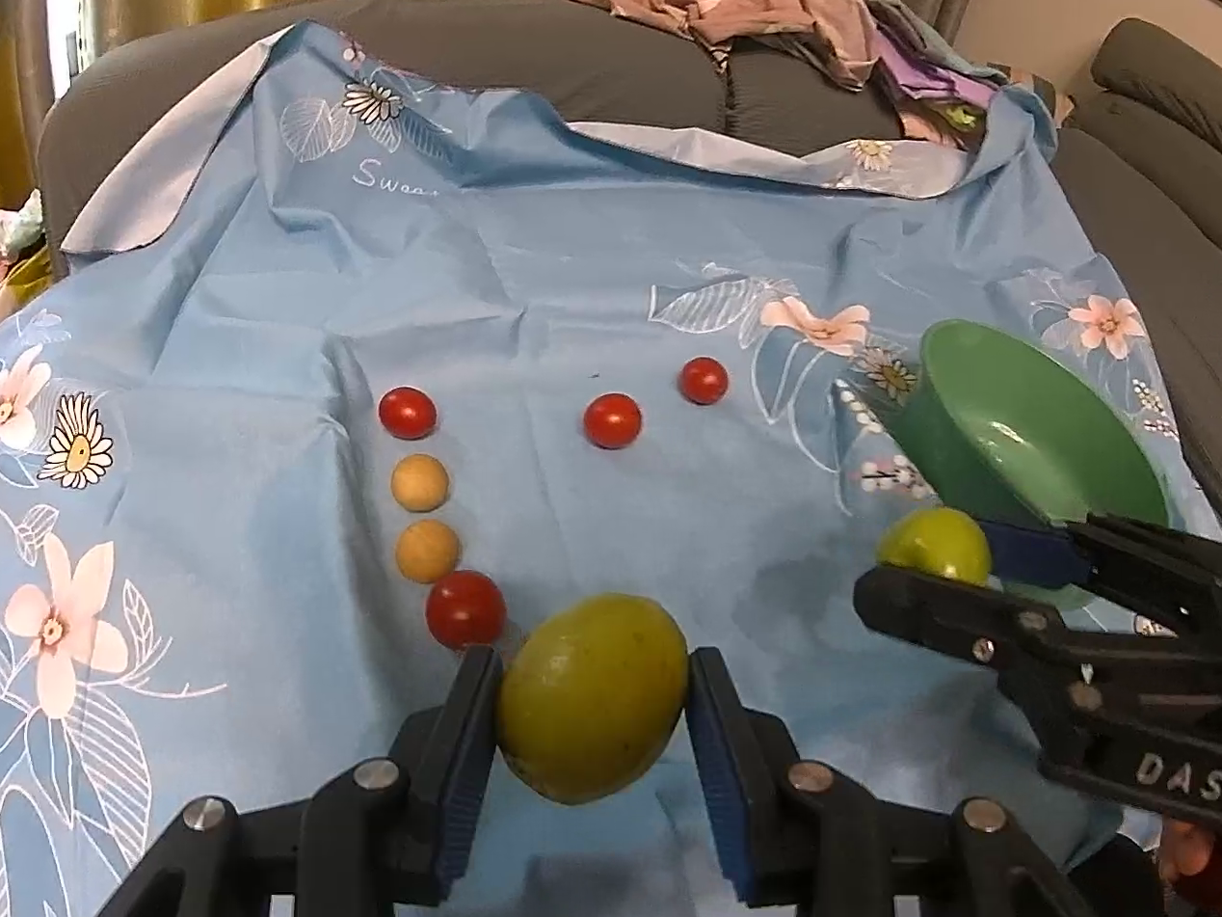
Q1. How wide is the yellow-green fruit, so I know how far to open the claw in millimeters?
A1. 32 mm

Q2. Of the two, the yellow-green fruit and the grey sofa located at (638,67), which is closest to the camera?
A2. Closer: the yellow-green fruit

